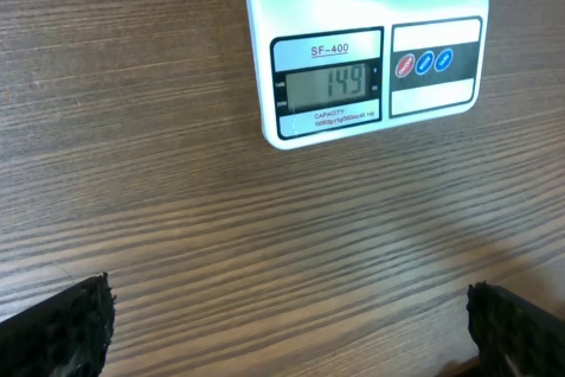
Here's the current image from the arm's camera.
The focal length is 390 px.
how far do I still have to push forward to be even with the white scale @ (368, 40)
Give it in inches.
Projected onto the approach axis, the distance from the fingertips to the white scale @ (368, 40) comes to 6 in.
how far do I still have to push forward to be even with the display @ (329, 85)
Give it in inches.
Projected onto the approach axis, the distance from the fingertips to the display @ (329, 85) comes to 6 in.
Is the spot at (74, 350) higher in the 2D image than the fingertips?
No.
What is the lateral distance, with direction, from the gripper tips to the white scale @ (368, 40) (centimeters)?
Measured sideways from the fingers, the position of the white scale @ (368, 40) is 4 cm right.
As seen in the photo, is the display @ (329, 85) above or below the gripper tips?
In the photo, the display @ (329, 85) is above the gripper tips.
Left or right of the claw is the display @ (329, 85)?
With respect to the fingers, the display @ (329, 85) is located on the right.
